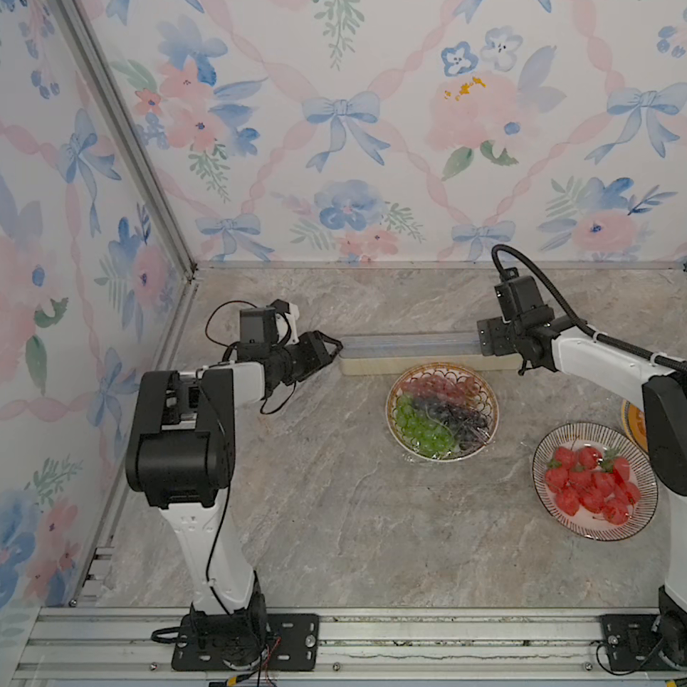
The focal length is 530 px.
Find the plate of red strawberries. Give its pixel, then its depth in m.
(595, 481), 0.871 m
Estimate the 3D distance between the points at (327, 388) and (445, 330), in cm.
27.4
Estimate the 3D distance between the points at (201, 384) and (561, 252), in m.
0.911
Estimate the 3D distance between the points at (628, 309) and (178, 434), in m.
0.953
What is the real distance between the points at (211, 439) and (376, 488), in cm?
43.2
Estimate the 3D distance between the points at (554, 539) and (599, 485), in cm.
11.4
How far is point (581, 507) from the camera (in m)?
0.866
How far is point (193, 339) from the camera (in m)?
1.111
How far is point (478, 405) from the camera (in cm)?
98.8
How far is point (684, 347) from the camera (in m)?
1.090
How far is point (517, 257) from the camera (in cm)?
76.8
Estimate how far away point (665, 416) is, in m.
0.541
